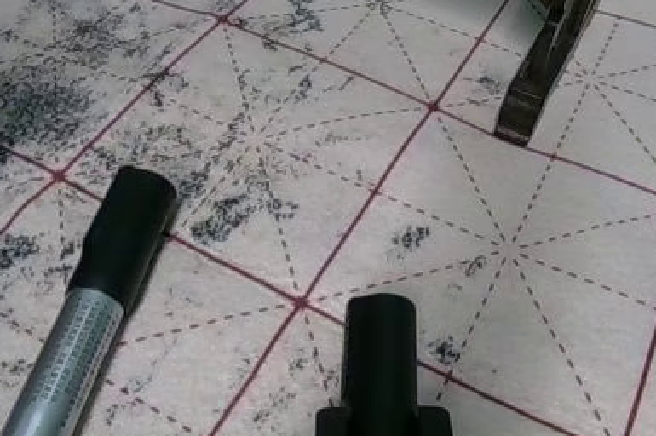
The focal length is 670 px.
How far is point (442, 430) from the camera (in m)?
0.147
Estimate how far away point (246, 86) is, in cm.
25.9
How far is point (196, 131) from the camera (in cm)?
24.4
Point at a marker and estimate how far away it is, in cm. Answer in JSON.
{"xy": [125, 234], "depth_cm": 19.7}
